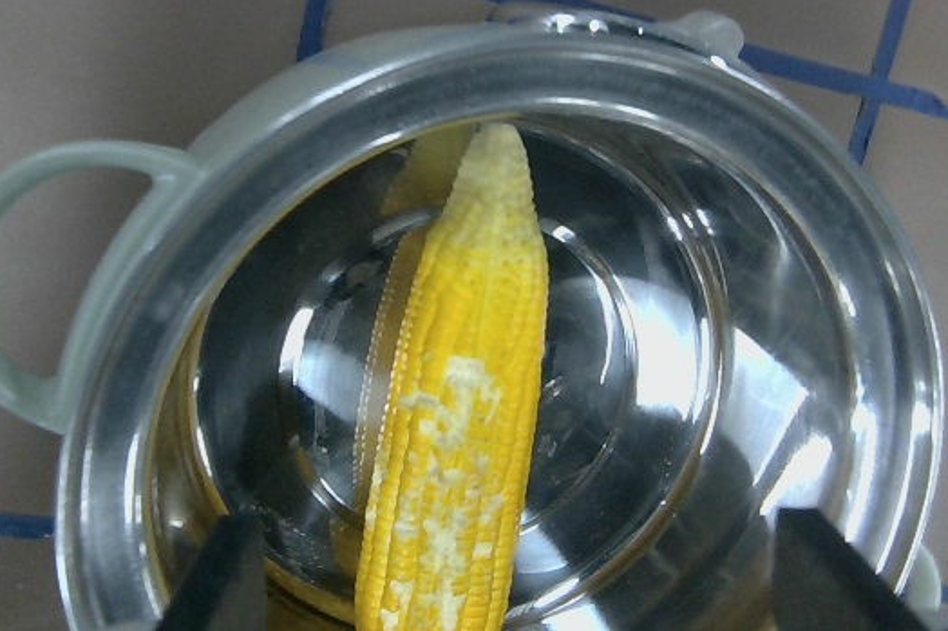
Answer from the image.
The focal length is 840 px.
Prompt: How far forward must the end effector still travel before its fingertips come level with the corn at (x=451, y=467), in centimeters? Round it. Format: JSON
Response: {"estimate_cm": 9}

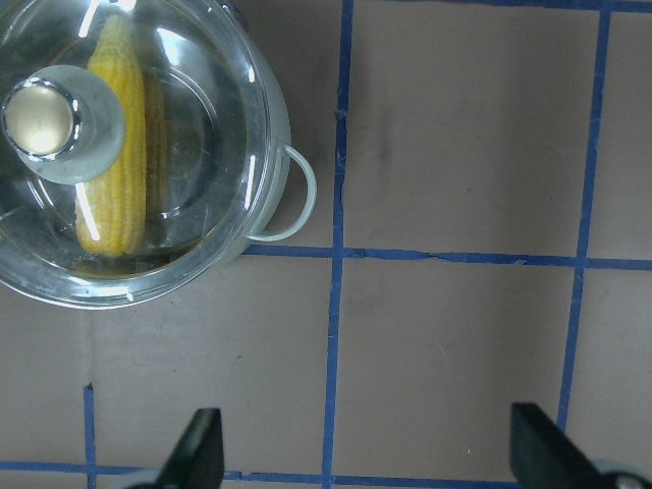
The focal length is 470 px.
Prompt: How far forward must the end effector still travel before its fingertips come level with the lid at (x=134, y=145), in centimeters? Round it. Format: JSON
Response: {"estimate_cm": 22}

